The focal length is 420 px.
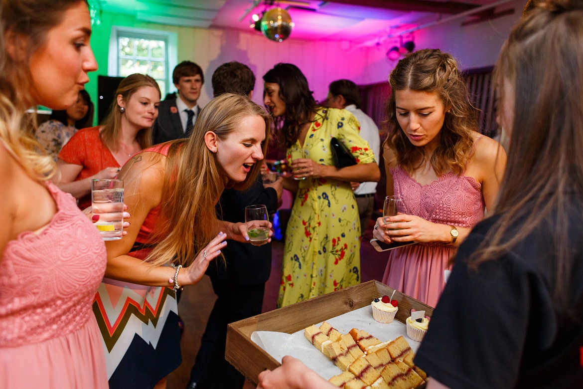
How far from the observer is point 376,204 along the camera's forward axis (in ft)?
25.6

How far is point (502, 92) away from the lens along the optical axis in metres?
0.78

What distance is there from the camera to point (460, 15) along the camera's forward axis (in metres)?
6.27

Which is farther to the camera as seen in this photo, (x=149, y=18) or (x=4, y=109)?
(x=149, y=18)

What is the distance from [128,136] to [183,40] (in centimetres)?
606

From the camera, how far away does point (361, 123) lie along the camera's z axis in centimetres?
516

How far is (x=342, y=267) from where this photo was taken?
2.79 m

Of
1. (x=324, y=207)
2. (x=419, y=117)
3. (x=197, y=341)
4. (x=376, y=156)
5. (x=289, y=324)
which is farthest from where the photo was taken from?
(x=376, y=156)

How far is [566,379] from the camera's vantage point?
67 cm

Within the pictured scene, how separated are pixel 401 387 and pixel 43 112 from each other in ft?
22.2

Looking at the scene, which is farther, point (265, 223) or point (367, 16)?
point (367, 16)

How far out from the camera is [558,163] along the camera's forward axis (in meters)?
0.68

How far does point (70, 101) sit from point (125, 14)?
755 cm

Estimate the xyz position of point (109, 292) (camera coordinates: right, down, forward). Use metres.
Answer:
(-0.69, 0.37, 1.59)

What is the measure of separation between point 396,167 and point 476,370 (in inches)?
55.8

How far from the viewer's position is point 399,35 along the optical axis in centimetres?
776

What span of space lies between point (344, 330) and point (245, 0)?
616cm

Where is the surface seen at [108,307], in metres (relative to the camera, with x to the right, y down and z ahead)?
(-0.69, 0.43, 1.57)

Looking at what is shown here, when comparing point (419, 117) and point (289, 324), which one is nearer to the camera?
point (289, 324)

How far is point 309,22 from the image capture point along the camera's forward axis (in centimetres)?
750

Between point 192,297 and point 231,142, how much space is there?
282 centimetres

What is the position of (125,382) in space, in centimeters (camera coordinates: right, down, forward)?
(-61, 69, 154)

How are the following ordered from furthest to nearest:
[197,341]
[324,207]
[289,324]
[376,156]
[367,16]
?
[367,16]
[376,156]
[197,341]
[324,207]
[289,324]
